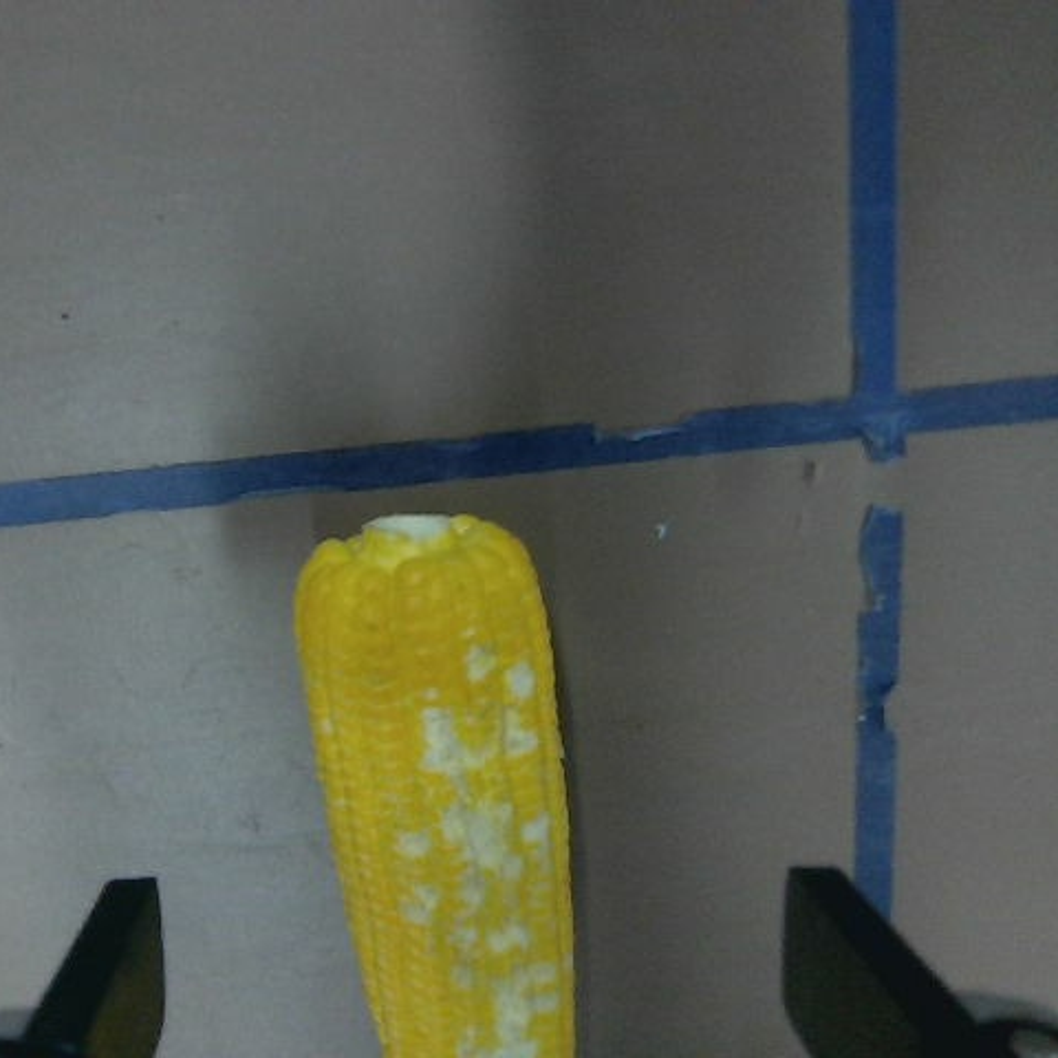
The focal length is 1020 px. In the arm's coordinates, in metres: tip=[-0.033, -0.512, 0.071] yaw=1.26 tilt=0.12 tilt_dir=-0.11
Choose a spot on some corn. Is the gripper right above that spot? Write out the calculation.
Corn: at (419, 616)
Where the gripper would land: (447, 795)
Offset right in the picture ≈ -0.005 m
Offset up in the picture ≈ 0.034 m
Picture right, in the arm's axes = (cos(yaw), sin(yaw)) = (cos(1.26), sin(1.26)) = (0.306, 0.952)
Picture up, in the arm's axes = (-sin(yaw), cos(yaw)) = (-0.952, 0.306)
Move = offset right × picture right + offset up × picture up = -0.005 × (0.306, 0.952) + 0.034 × (-0.952, 0.306) = (-0.034, 0.006) m
Goal = tip + move = (-0.033, -0.512) + (-0.034, 0.006) = (-0.067, -0.506) m
Length of the move = √((-0.034)² + 0.006²) = 0.035 m
Lined up (within 0.02 m)? 0.035 ≥ 0.02, so no
